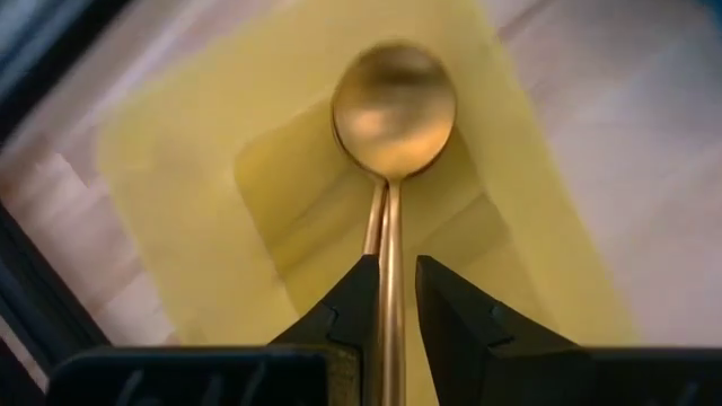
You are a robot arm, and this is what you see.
The actual distance between the point at (54, 80) and the gold spoon located at (393, 113) is close to 18.2 centimetres.
From the lens, the gold spoon located at (393, 113) is about 13.9 centimetres away.
The vector from the point at (503, 346) to the point at (221, 232) has a length of 15.7 centimetres.
Measured from the camera, the closer of the point at (221, 232) and the point at (537, 28) is the point at (537, 28).
The image puts the point at (54, 80) at a depth of 18.8 centimetres.
